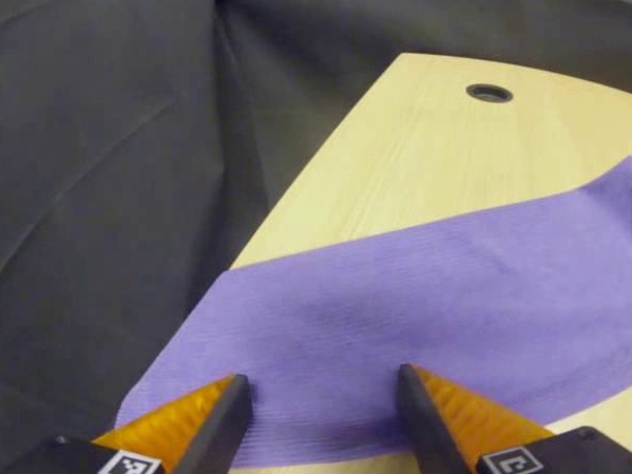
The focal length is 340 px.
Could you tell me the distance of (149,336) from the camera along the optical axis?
64.0 cm

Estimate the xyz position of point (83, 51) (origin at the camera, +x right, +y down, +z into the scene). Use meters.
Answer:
(-0.380, -0.344, 0.369)

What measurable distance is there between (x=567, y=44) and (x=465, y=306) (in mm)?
539

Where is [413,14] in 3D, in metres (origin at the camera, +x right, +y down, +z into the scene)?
(0.173, -0.462, 0.470)

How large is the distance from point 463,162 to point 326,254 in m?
0.16

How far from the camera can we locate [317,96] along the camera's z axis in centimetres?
74.1

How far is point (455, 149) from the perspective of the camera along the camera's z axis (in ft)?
0.91

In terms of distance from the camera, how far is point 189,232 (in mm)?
734

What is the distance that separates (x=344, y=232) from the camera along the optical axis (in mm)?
225

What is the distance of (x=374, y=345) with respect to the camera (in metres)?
0.16

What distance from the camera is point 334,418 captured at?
0.434 ft

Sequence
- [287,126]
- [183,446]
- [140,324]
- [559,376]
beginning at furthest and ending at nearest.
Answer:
[287,126] > [140,324] > [559,376] > [183,446]

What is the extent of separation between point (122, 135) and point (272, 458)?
1.970 feet

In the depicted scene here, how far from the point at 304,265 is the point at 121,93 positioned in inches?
21.21

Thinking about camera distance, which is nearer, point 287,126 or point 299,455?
point 299,455

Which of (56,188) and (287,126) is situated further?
(287,126)

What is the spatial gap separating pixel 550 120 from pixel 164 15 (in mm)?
700

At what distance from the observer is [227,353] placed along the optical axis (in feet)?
0.53

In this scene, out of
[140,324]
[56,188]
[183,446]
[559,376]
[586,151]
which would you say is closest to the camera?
[183,446]

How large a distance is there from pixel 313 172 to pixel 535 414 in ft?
0.84

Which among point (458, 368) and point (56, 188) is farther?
point (56, 188)

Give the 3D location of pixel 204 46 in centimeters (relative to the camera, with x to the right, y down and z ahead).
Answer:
(-25.7, -49.2, 62.6)

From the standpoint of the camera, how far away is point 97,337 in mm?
509
